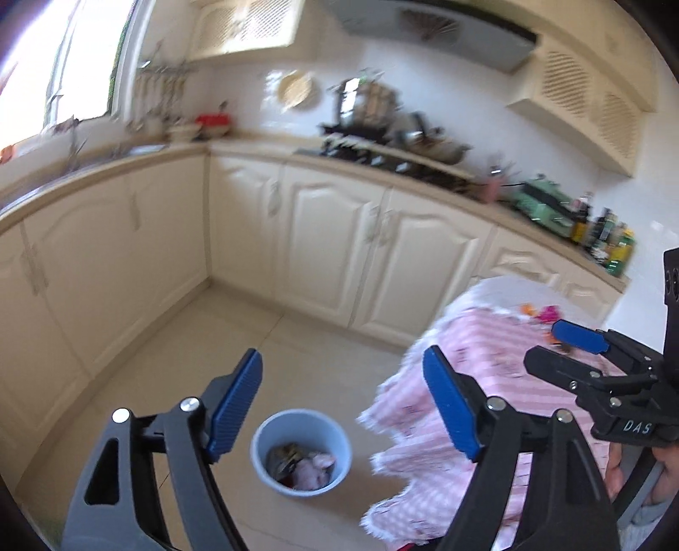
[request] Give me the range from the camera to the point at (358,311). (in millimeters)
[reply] Around 1166 mm
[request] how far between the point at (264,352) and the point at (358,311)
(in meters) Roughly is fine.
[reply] Around 0.47 m
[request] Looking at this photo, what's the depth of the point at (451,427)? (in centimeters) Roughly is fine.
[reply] Around 8 cm
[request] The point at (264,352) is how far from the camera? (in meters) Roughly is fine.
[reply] Around 1.12 m
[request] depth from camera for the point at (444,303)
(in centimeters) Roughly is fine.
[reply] Around 102 cm
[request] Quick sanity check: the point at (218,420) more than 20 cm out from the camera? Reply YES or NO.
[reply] NO
